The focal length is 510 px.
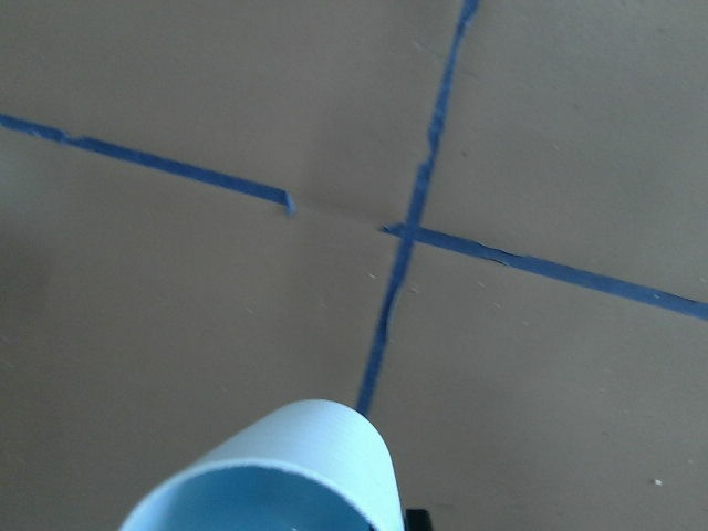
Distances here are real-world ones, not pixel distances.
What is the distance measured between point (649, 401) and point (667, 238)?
0.100 meters

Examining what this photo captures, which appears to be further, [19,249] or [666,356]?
[19,249]

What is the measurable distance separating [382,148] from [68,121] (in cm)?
24.1

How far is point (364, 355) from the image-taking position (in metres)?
0.347

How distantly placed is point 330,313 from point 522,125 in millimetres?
175

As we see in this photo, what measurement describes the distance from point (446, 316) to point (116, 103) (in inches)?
11.17

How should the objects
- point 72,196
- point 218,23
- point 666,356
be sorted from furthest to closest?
point 72,196 > point 218,23 > point 666,356

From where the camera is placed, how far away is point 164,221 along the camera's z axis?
0.372 m

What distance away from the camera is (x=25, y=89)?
0.391m

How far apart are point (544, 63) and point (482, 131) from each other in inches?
2.16

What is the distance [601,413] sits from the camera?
32.0 cm

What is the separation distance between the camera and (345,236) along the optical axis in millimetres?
347

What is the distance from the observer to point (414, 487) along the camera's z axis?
1.128 ft

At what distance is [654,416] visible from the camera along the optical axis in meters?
0.314

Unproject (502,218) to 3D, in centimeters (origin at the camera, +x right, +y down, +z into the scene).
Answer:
(9.4, -2.9, 32.7)

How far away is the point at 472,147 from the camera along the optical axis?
0.329m

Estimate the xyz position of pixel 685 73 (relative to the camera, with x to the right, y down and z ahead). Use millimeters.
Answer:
(197, -114, 304)

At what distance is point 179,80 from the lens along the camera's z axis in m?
0.366

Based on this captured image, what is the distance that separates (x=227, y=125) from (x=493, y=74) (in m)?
0.183

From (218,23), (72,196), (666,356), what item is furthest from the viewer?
(72,196)

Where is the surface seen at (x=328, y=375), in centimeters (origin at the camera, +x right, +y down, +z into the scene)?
(-1.9, 7.7, 35.3)
